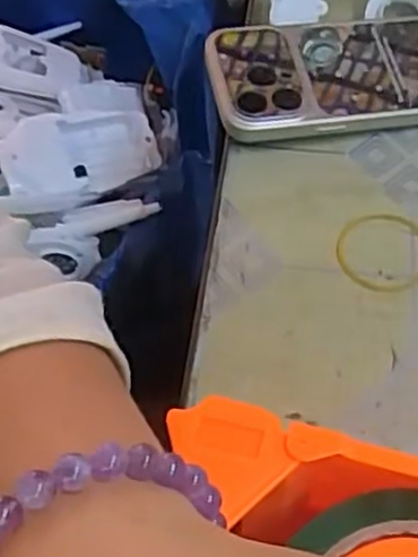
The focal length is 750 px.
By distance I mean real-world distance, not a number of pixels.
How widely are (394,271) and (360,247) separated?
2.1cm

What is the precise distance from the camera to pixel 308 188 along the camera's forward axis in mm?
405

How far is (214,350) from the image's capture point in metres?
0.345

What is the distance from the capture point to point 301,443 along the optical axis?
23.6 cm

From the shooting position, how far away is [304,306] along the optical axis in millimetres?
356

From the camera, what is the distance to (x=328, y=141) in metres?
0.419

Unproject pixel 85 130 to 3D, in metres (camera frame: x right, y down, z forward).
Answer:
(-0.089, -0.108, 0.584)

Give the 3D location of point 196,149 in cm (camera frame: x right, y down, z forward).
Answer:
(-0.8, -9.5, 57.5)

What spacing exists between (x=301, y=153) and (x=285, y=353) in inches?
5.13

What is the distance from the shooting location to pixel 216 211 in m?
0.398

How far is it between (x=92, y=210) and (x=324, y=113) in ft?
0.669

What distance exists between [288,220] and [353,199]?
38 millimetres

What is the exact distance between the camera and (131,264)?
531 mm

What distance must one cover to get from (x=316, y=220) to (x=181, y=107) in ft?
0.729

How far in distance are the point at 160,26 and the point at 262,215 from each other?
0.827 feet

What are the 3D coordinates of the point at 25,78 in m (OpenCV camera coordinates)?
(-0.138, -0.152, 0.616)

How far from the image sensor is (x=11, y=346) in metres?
0.243

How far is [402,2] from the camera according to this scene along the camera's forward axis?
47.7cm
